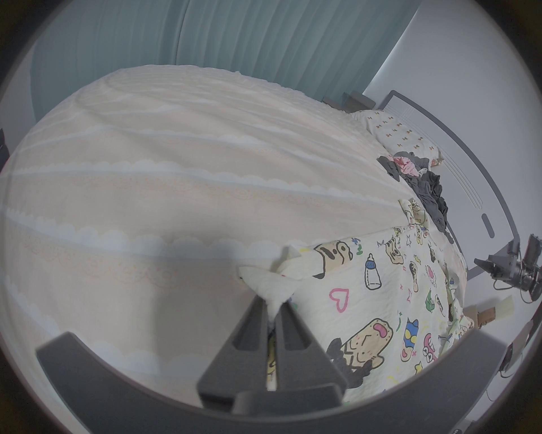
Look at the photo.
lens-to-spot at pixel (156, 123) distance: 15.1 centimeters
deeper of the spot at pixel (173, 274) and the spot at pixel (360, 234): the spot at pixel (360, 234)
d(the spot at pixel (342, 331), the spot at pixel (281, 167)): 18.3 centimeters
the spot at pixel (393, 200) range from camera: 28.0 centimeters
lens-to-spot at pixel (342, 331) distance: 9.1 centimeters
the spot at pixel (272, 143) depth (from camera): 20.9 centimeters
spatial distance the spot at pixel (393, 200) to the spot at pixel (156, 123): 47.7 centimeters
